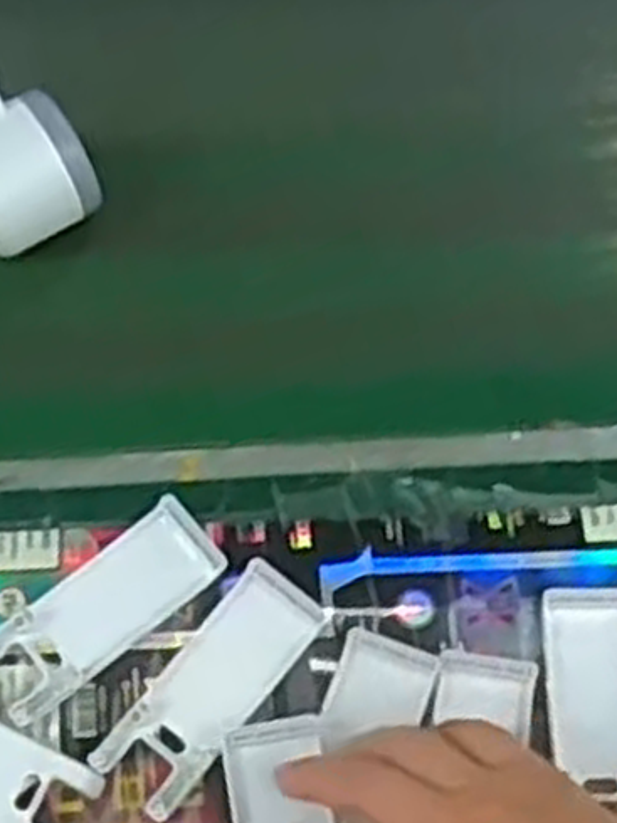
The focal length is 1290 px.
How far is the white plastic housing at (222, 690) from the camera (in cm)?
52.1
